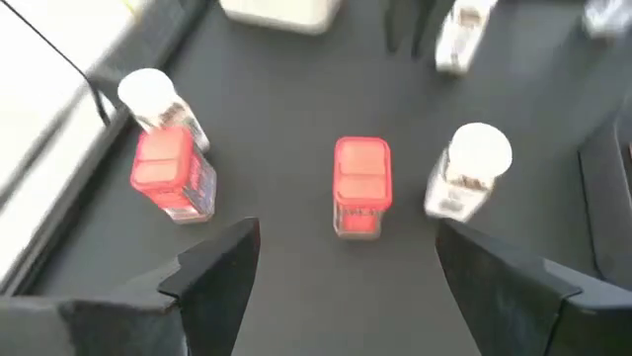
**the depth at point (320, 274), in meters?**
0.316 m

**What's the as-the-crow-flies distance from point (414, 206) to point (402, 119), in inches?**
4.7 in

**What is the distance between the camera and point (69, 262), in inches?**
13.0 in

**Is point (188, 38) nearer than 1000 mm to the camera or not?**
yes

